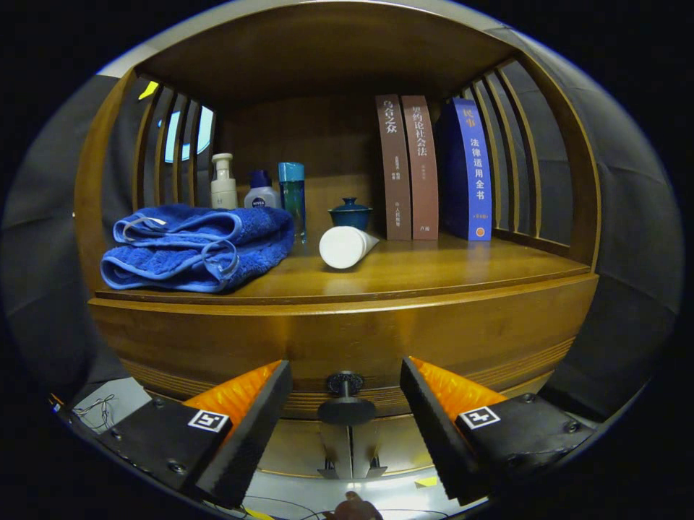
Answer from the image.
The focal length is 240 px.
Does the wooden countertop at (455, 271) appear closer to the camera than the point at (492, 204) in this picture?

yes

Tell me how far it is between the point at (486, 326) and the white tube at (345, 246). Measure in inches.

Straight line: 5.0 in.

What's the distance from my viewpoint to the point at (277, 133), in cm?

Close to 42.8 cm.

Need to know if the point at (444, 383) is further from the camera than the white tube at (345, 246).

no

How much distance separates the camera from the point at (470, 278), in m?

Roughly 0.161 m.

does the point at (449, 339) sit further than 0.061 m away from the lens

yes

